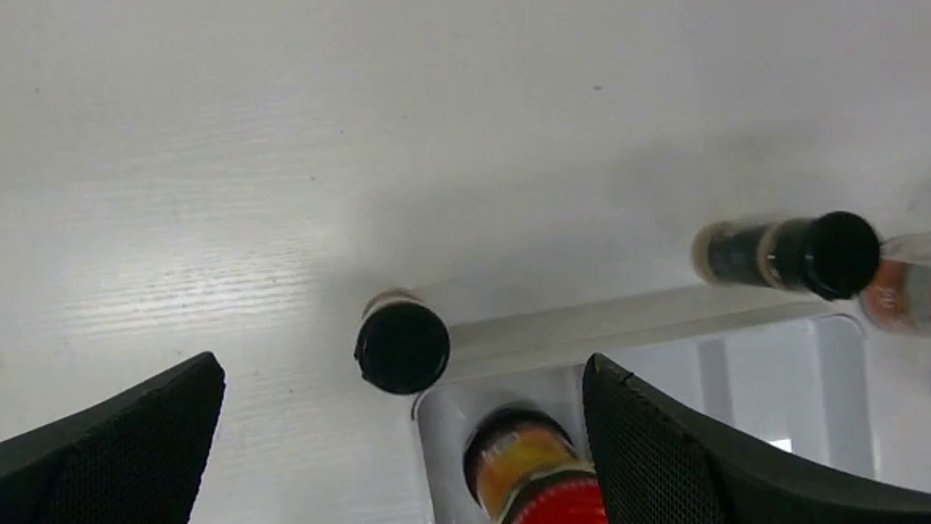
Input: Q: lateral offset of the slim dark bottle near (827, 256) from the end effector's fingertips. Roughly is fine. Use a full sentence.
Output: Compared with the fingertips, the slim dark bottle near (827, 256) sits off to the side by 190 millimetres to the right.
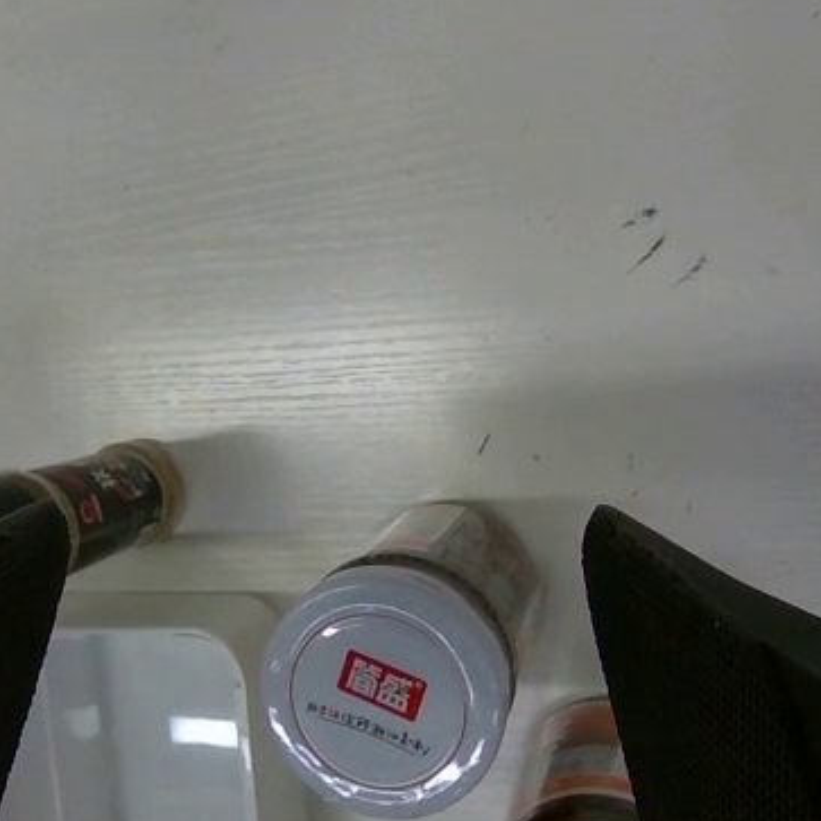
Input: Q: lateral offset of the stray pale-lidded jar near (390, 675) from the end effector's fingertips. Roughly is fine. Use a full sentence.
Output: Compared with the fingertips, the stray pale-lidded jar near (390, 675) sits off to the side by 14 millimetres to the right.
